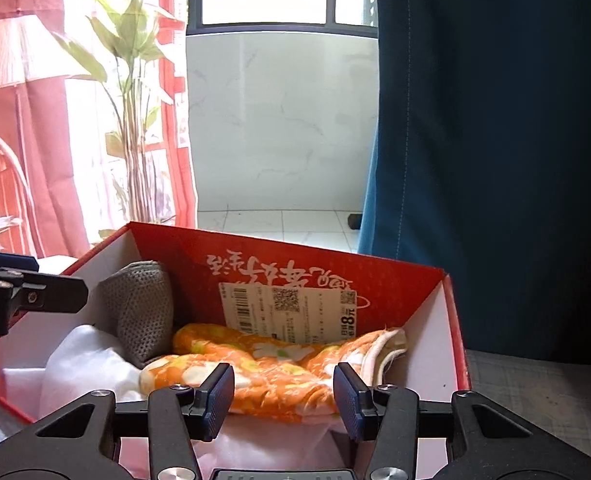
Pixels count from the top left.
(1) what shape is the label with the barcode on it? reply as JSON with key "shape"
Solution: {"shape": "rectangular"}
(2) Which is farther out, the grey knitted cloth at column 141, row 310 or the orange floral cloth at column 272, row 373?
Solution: The grey knitted cloth.
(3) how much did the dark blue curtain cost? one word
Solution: Unknown
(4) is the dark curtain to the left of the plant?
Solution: No, it's to the right of the plant.
